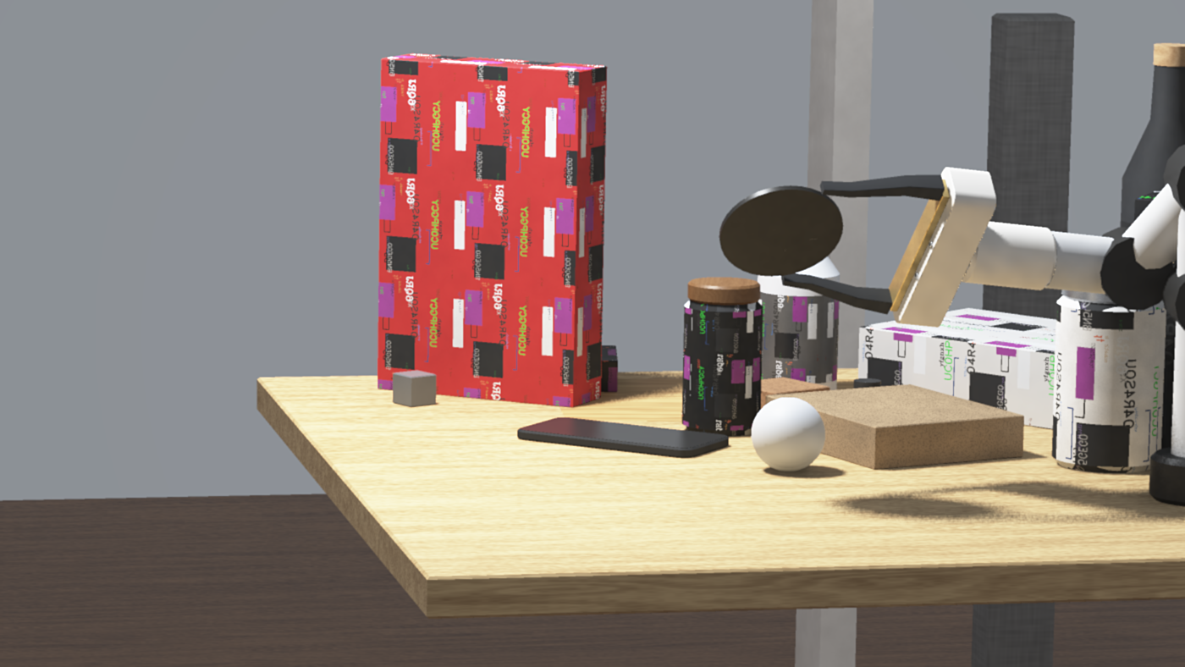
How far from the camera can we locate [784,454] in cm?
357.8

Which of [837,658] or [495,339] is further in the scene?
[837,658]

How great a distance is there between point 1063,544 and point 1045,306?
1.86 meters

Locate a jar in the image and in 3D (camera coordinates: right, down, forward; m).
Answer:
(1107,384), at (0.399, 0.040, 3.607)

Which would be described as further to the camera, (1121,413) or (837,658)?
(837,658)

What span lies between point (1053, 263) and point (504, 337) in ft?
1.89

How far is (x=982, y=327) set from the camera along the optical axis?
3941 millimetres

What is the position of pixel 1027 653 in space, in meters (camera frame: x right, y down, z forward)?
(0.490, 0.361, 5.242)

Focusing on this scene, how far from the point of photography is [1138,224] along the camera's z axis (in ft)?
11.54

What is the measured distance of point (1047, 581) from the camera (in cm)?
327.6

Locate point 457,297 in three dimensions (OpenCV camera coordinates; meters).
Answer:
(-0.113, -0.030, 3.909)

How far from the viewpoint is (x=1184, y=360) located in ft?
11.45

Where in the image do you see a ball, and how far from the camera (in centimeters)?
(788, 434), 357.4 centimeters

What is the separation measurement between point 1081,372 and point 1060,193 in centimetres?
157.1

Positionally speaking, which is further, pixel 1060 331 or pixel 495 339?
pixel 495 339

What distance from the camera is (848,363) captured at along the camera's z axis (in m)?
5.37

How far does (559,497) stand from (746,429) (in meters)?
0.31

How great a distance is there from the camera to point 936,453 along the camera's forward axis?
3.64 m

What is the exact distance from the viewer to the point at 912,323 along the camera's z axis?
3.54 m
